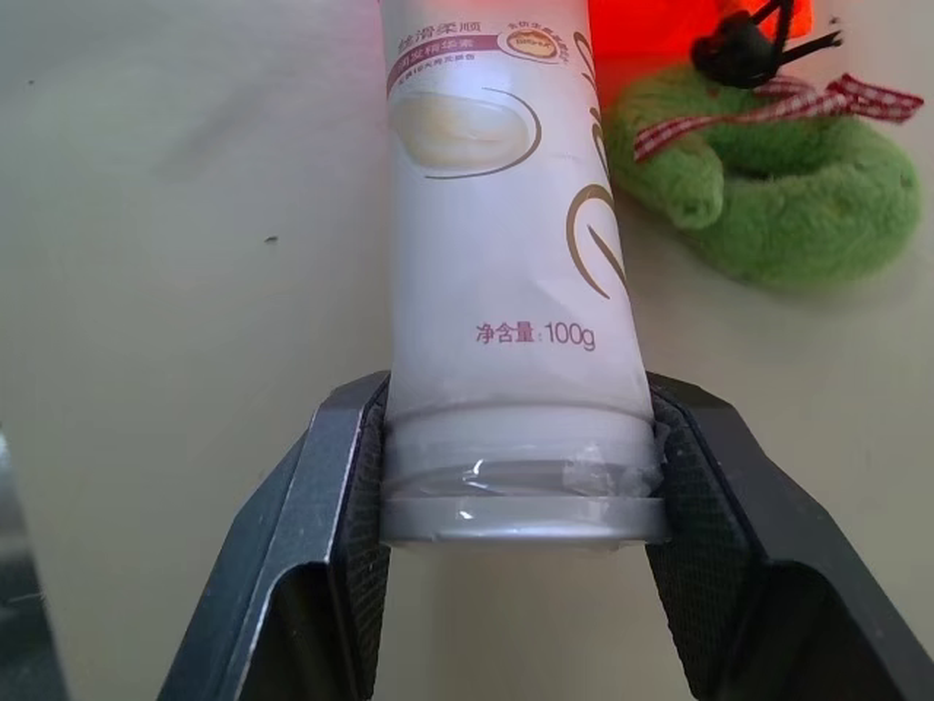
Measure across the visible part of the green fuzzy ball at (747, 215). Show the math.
True size ≈ 3.9 cm
Endpoints: (730, 275), (775, 123)
Size in pixels = √((775 − 730)² + (275 − 123)²) = 159 px
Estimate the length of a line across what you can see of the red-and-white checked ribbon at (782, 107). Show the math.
True size ≈ 6.2 cm
Endpoints: (643, 129), (893, 91)
Size in pixels = √((893 − 643)² + (129 − 91)²) = 253 px
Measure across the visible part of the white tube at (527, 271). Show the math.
True size ≈ 3.6 cm
Endpoints: (395, 271), (623, 271)
Size in pixels = 623 − 395 = 228 px
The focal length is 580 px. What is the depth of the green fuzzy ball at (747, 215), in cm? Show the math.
Depth = focal length × true size ÷ size in pixels = 580 × 3.9 ÷ 159 = 14.2 cm
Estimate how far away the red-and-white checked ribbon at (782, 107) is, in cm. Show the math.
Depth = focal length × true size ÷ size in pixels = 580 × 6.2 ÷ 253 = 14.2 cm
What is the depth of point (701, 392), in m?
0.081
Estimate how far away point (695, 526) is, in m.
0.068
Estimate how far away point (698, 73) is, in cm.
15.1
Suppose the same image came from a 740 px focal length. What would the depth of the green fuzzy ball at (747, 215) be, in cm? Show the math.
Depth = focal length × true size ÷ size in pixels = 740 × 3.9 ÷ 159 = 18.2 cm
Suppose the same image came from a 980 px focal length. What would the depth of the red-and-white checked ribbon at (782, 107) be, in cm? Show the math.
Depth = focal length × true size ÷ size in pixels = 980 × 6.2 ÷ 253 = 24.0 cm
